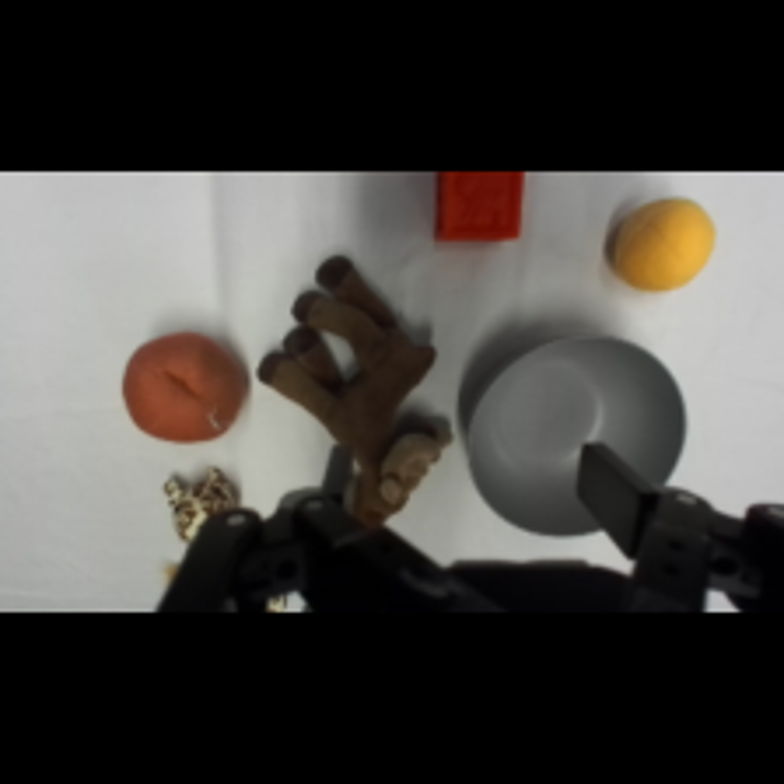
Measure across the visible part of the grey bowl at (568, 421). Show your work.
True size ≈ 17.5 cm
Edge pixels: (485, 493), (663, 369)
Size in the image = √((663 - 485)² + (493 - 369)²) = 217 px
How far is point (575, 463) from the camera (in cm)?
41.0
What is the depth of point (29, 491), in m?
0.420
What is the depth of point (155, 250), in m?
0.355
